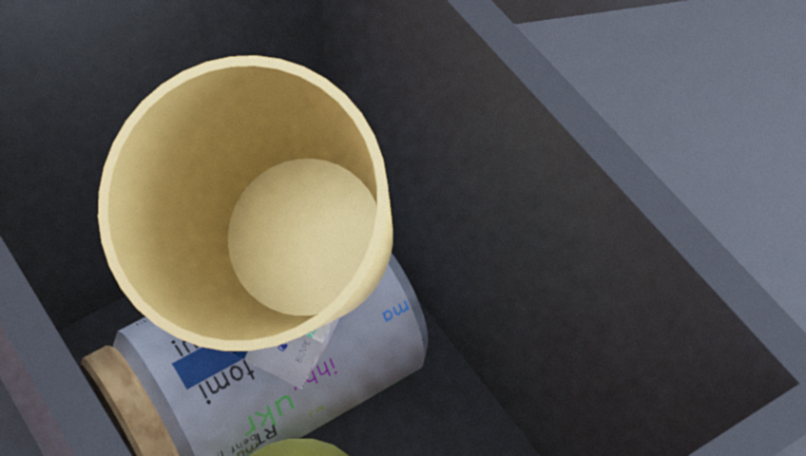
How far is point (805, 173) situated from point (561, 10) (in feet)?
1.059

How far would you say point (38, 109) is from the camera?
1.820ft

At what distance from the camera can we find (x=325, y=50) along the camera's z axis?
24.87 inches

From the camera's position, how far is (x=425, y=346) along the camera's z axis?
613mm

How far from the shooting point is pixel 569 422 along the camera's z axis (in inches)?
22.99

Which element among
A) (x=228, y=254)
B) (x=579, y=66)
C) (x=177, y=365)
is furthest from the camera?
(x=579, y=66)

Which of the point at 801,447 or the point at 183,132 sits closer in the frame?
the point at 801,447

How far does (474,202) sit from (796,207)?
0.232 m

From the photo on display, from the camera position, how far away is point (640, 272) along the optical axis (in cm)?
46.6

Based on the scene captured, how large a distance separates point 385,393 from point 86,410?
26.2cm

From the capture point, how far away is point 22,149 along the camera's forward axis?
1.856 ft

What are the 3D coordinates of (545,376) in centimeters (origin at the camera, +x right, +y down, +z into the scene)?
(5.9, 6.2, 58.4)

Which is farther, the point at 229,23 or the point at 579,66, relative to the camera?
the point at 579,66

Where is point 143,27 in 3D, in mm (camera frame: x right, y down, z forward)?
(-102, -79, 555)

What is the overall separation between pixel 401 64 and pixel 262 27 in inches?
2.80

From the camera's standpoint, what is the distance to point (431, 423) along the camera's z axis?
64.4 cm

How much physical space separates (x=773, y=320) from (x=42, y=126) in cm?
29.9

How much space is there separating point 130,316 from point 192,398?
123 mm

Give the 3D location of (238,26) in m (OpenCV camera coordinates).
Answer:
(-0.069, -0.084, 0.587)

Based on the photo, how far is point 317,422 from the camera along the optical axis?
601mm

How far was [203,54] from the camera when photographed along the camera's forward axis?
1.927 ft

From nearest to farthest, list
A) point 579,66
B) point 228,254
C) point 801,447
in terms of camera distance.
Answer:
point 801,447 < point 228,254 < point 579,66
